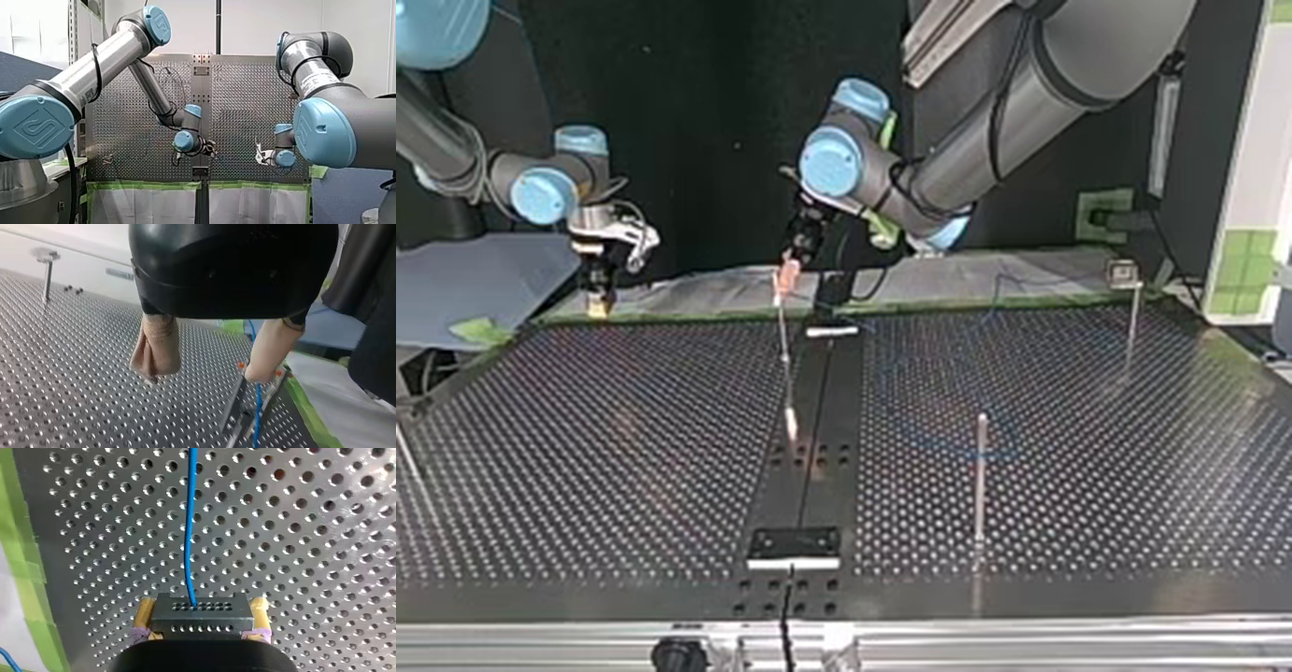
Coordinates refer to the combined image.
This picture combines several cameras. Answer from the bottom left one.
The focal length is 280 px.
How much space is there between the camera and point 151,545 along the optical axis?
0.855 feet

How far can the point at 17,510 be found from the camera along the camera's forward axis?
0.884 feet

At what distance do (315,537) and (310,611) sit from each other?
0.078 meters

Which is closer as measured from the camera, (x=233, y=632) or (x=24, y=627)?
(x=233, y=632)

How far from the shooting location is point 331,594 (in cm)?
25.1

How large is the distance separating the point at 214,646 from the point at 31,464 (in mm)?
245

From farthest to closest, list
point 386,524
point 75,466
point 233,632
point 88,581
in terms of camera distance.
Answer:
point 88,581, point 75,466, point 386,524, point 233,632

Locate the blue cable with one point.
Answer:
(189, 518)

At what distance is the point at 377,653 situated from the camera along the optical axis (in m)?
0.276

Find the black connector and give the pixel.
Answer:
(201, 615)

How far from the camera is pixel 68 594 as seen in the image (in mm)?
320

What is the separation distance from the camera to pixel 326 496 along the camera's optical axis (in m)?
0.206

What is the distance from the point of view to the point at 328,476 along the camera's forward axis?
0.652ft

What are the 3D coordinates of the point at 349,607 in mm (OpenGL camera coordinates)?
(136, -35, -254)

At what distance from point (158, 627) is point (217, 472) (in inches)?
5.54

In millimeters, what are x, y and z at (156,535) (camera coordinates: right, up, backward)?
(-39, 30, -257)

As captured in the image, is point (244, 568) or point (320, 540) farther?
point (244, 568)

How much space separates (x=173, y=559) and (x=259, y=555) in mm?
80

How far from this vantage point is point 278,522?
0.224 metres
